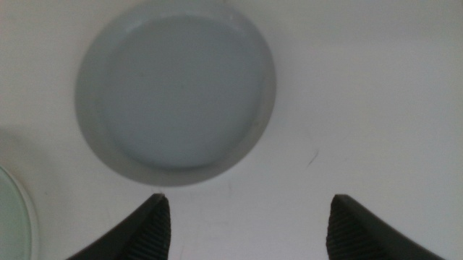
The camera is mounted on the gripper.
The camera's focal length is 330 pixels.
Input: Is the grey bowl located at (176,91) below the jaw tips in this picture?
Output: No.
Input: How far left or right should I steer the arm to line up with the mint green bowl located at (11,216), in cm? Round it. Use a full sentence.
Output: To be in line with the mint green bowl located at (11,216), the fingertips should slide 21 centimetres left.
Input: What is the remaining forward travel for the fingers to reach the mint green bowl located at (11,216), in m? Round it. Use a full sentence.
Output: The forward offset of the mint green bowl located at (11,216) from the gripper's fingertips along the tool axis is 0.16 metres.
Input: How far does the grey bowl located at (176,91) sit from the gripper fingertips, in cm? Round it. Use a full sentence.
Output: The grey bowl located at (176,91) lies roughly 22 centimetres from the fingertips.
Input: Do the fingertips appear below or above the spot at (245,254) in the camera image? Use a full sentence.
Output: The fingertips appear above the spot at (245,254) in the camera image.
